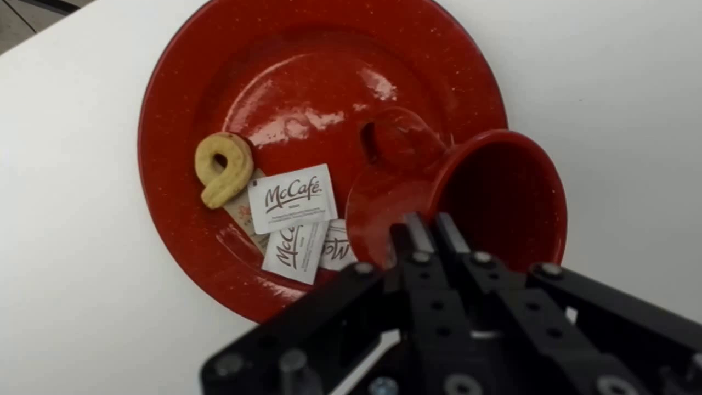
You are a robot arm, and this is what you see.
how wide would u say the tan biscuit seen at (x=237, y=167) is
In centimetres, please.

4.2

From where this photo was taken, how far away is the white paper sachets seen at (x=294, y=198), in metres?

0.300

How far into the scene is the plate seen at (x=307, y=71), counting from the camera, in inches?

11.3

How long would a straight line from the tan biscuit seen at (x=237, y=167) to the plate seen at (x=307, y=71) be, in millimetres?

86

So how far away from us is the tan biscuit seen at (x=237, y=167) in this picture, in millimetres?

291

